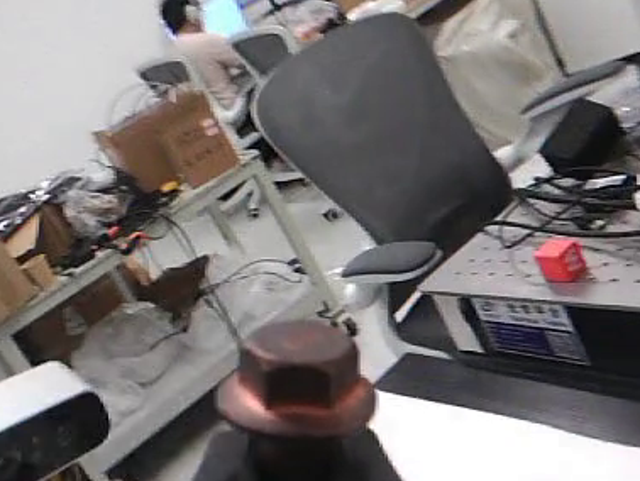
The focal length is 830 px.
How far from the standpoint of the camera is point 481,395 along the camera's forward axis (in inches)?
27.65

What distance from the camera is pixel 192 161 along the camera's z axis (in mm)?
2326

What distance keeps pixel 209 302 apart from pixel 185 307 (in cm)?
8.8

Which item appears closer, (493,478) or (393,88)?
(493,478)

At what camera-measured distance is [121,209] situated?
2.19 m

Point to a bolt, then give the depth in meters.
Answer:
(295, 376), 0.095 meters

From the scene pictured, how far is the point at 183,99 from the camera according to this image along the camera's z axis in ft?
7.56

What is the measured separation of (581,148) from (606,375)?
316mm

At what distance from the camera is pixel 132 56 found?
12.241ft

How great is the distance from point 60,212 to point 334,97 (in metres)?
0.96

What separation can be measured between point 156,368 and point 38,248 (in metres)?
0.60

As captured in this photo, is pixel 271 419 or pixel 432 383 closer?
pixel 271 419

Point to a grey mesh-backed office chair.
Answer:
(381, 132)

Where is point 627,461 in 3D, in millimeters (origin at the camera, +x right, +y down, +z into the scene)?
(210, 151, 576)

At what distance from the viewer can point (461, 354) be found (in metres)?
0.76

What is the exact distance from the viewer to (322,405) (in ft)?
0.32

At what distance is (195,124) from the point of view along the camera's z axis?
2324 mm

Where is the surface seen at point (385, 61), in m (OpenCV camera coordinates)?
(0.121, -0.333, 1.556)
